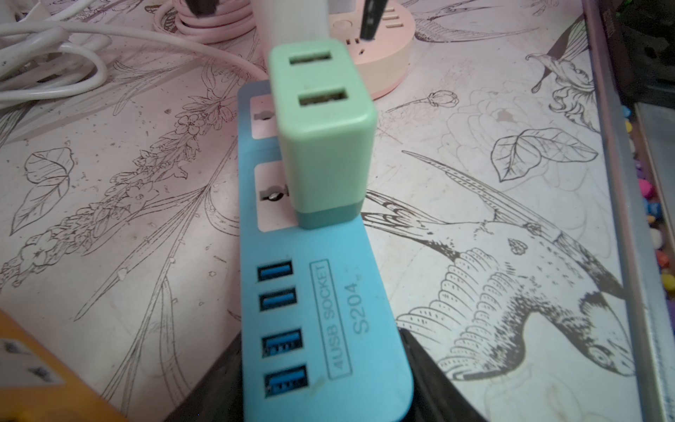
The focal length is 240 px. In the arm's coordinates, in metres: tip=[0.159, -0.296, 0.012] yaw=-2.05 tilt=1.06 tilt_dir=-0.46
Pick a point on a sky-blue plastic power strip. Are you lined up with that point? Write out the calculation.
Sky-blue plastic power strip: at (338, 366)
Going straight down, the gripper lands at: (327, 340)
Offset right in the image ≈ 0.004 m
Offset up in the image ≈ -0.010 m
Image right, in the arm's axes = (cos(yaw), sin(yaw)) = (cos(-2.05), sin(-2.05)) = (-0.461, -0.887)
Image up, in the arm's axes = (-sin(yaw), cos(yaw)) = (0.887, -0.461)
Move = offset right * image right + offset up * image up = 0.004 * (-0.461, -0.887) + (-0.010) * (0.887, -0.461) = (-0.011, 0.001) m
New position = tip + move = (0.159, -0.296) + (-0.011, 0.001) = (0.148, -0.295) m
Distance to move = sqrt((-0.011)^2 + 0.001^2) = 0.011 m
Lined up (within 0.02 m)? 0.011 < 0.02, so yes
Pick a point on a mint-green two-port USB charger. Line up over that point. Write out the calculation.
Mint-green two-port USB charger: at (327, 113)
Going straight down, the gripper lands at: (327, 340)
Offset right in the image ≈ 0.003 m
Offset up in the image ≈ 0.039 m
Image right, in the arm's axes = (cos(yaw), sin(yaw)) = (cos(-2.05), sin(-2.05)) = (-0.461, -0.887)
Image up, in the arm's axes = (-sin(yaw), cos(yaw)) = (0.887, -0.461)
Move = offset right * image right + offset up * image up = 0.003 * (-0.461, -0.887) + 0.039 * (0.887, -0.461) = (0.033, -0.021) m
New position = tip + move = (0.159, -0.296) + (0.033, -0.021) = (0.192, -0.317) m
Distance to move = sqrt(0.033^2 + (-0.021)^2) = 0.039 m
Lined up before the move (within 0.02 m)? 0.039 >= 0.02, so no
